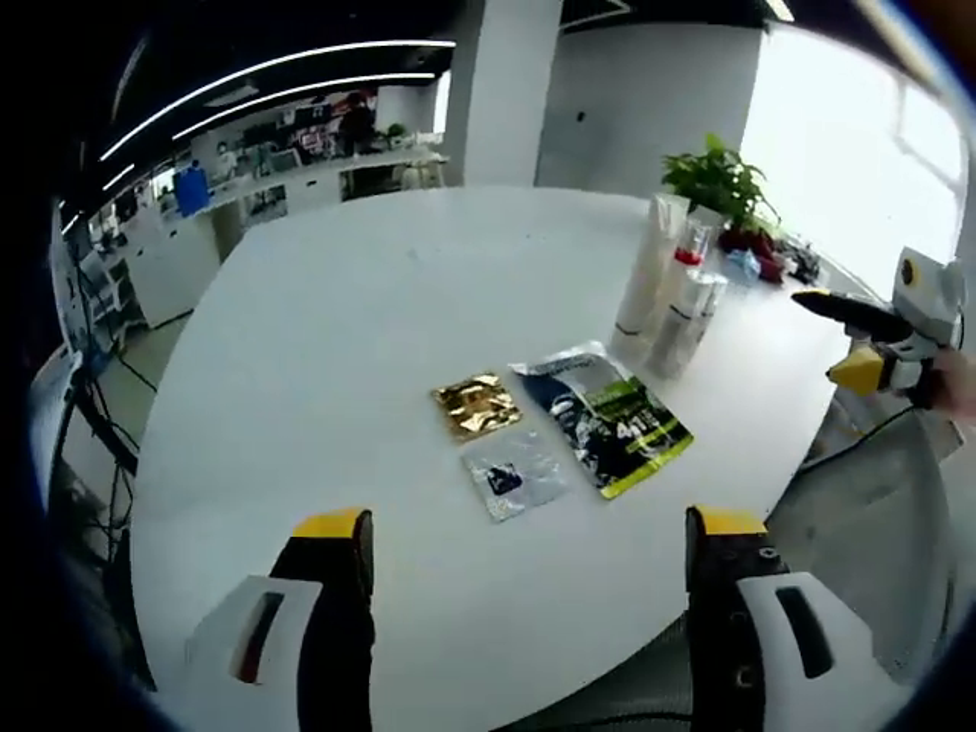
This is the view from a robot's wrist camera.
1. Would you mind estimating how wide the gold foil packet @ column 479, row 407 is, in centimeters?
6.1
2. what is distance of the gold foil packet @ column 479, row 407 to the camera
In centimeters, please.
28.4
